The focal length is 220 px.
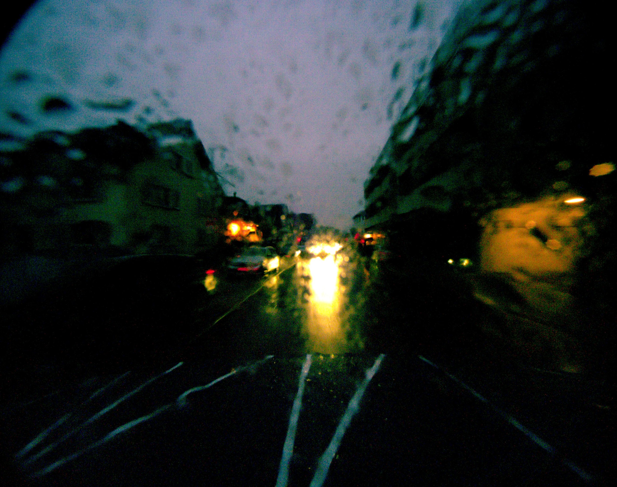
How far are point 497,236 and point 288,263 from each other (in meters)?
13.4

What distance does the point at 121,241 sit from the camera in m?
11.1

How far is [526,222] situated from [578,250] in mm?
4517

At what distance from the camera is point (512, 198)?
7.44 m

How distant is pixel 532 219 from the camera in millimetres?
9727

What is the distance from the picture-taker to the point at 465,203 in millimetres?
8449

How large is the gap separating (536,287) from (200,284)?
10.8 m

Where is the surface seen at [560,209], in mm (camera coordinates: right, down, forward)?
(10897, -1593, 9398)

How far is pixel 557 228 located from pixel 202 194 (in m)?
21.3

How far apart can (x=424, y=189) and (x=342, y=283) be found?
750 centimetres

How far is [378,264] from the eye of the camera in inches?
681

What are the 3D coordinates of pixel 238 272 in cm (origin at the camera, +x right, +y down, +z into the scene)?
(-312, 115, 955)

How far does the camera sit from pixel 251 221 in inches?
942

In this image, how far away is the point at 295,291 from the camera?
302 inches

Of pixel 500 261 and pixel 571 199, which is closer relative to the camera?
pixel 571 199

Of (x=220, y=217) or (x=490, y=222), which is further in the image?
(x=220, y=217)

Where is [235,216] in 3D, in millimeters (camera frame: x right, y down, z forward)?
(-6985, -2805, 20380)

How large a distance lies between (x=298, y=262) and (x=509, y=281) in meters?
14.2

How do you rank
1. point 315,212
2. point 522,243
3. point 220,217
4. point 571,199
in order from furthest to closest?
point 315,212 → point 220,217 → point 522,243 → point 571,199

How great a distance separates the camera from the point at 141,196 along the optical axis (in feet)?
39.1

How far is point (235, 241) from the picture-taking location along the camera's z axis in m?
19.2

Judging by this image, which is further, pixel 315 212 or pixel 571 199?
pixel 315 212

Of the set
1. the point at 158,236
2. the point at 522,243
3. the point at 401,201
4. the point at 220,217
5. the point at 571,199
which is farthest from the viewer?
the point at 220,217
